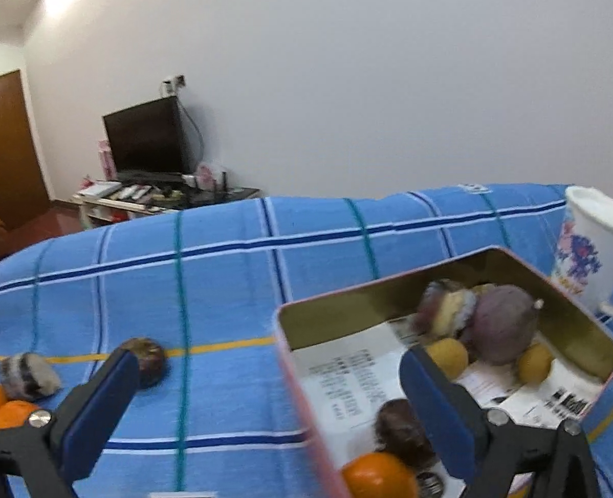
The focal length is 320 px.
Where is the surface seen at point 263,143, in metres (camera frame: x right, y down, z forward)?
(-0.198, -0.505, 1.426)

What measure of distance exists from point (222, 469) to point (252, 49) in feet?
4.910

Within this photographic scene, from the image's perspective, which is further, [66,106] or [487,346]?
[66,106]

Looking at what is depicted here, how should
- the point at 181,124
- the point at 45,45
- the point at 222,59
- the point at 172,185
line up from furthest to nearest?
the point at 45,45
the point at 172,185
the point at 181,124
the point at 222,59

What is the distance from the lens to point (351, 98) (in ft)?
3.729

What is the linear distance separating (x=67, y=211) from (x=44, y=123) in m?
1.201

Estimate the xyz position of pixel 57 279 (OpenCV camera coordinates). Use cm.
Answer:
(-22.9, 2.6, 22.1)

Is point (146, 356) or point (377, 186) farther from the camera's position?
point (377, 186)

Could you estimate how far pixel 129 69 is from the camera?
1576 millimetres

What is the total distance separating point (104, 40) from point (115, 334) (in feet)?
8.019

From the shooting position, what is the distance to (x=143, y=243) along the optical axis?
24.8cm

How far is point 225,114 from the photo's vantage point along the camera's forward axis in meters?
1.442

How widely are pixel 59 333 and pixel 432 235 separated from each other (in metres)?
0.345

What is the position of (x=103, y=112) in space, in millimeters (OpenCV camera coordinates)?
(-1550, -1102, 1901)

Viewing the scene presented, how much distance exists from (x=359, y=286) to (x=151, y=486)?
0.564 ft

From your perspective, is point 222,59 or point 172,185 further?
point 172,185

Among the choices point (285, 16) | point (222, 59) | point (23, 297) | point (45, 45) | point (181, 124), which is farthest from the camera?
point (45, 45)

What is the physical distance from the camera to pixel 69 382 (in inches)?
6.74

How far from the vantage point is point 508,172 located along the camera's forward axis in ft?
3.161

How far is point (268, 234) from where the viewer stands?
258mm

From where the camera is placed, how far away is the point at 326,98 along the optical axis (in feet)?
3.887

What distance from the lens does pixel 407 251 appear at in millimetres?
260

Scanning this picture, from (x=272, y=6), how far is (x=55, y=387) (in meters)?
1.467
